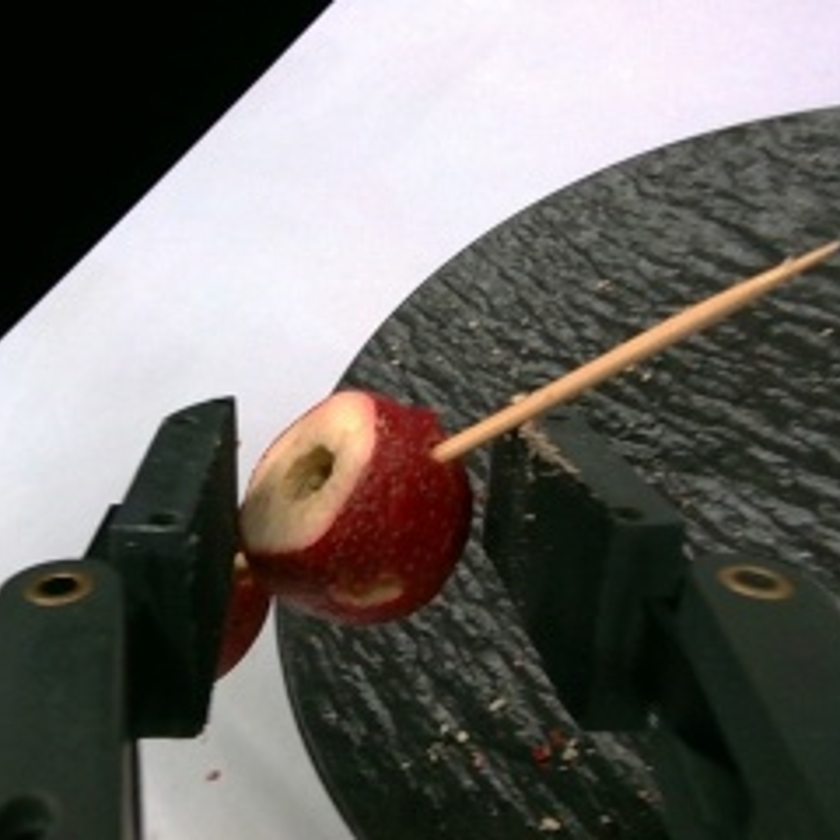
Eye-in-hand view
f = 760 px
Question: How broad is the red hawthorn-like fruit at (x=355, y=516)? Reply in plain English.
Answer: Something like 29 millimeters.

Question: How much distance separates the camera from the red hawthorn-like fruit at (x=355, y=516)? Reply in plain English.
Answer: Roughly 88 millimeters.

